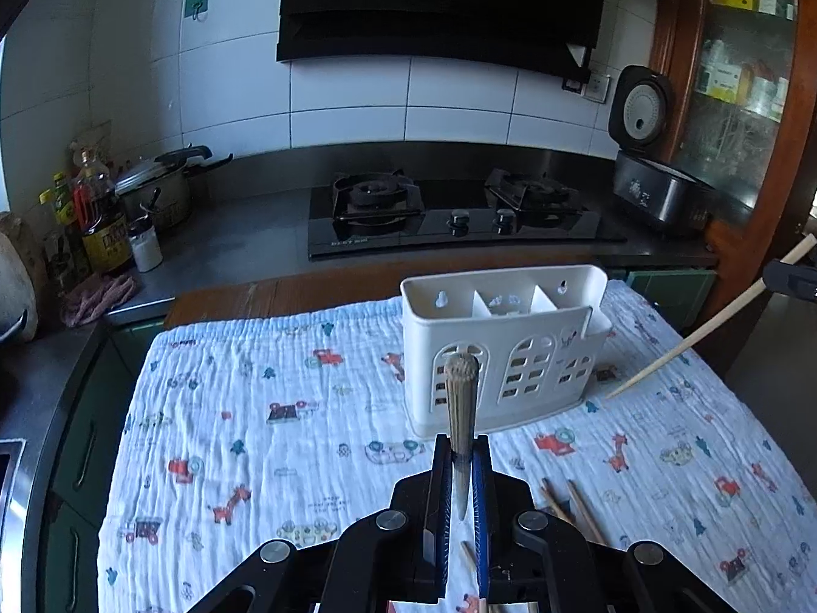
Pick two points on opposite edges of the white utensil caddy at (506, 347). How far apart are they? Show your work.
Real span ≈ 15.3 cm
Edges: (500, 269), (513, 426)
Span in the image = √((513 - 500)² + (426 - 269)²) = 158 px
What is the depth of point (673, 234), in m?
0.922
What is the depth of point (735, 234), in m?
0.872
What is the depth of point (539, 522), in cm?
7.1
